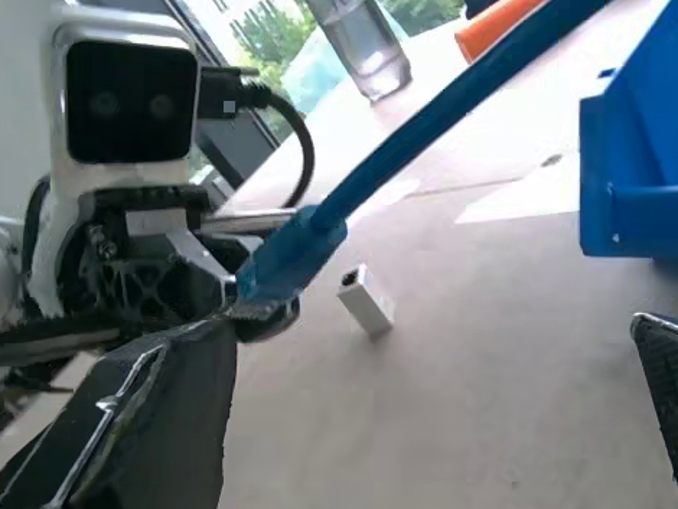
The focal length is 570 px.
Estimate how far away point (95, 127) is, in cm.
19.0
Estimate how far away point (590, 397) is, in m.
0.211
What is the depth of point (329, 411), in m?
0.295
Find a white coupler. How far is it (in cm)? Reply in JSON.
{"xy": [364, 297], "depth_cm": 31.8}
